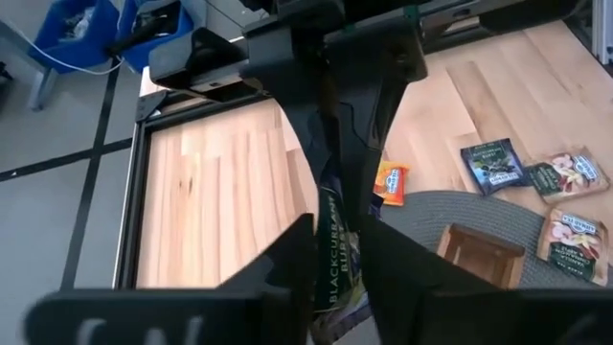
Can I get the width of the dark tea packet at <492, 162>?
66 mm
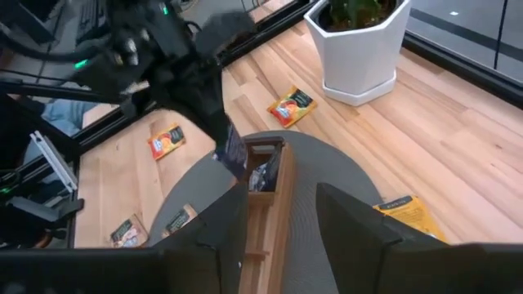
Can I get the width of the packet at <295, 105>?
73 mm
